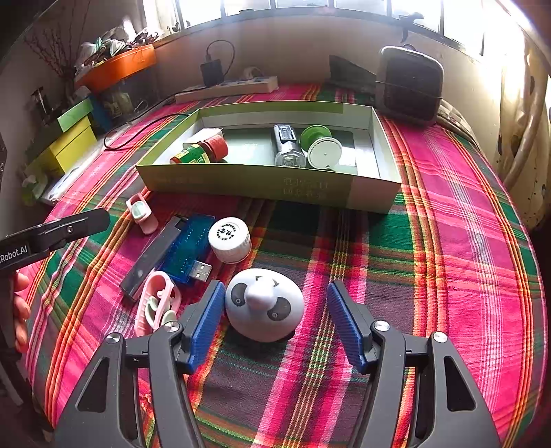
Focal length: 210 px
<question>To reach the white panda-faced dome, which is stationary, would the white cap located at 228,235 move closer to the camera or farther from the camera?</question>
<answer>Closer.</answer>
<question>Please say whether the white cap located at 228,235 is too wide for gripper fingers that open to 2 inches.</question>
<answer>No.</answer>
